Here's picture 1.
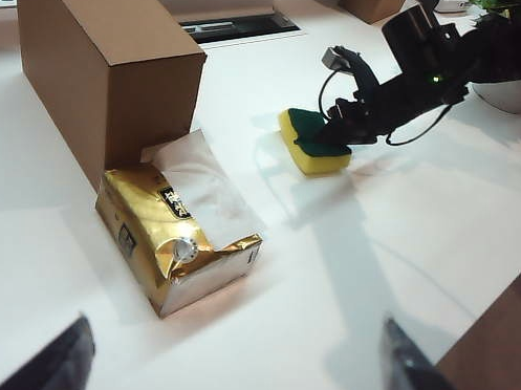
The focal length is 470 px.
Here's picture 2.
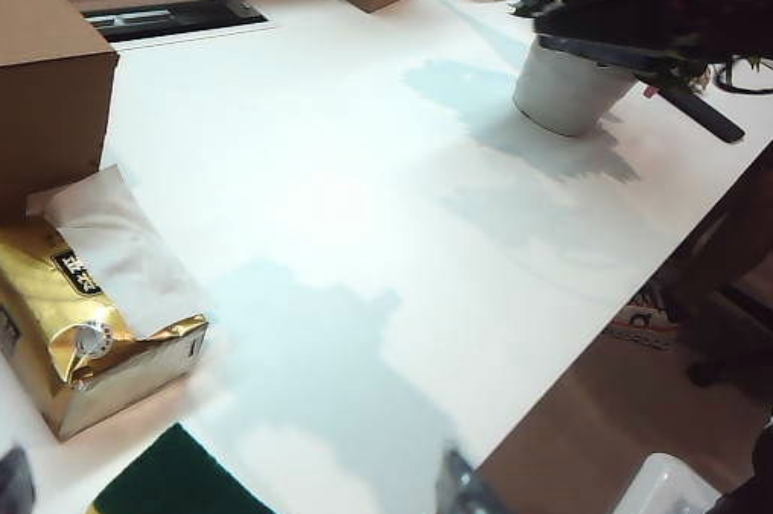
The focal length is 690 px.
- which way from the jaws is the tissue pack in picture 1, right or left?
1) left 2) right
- 1) left
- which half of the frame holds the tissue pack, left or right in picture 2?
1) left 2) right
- 1) left
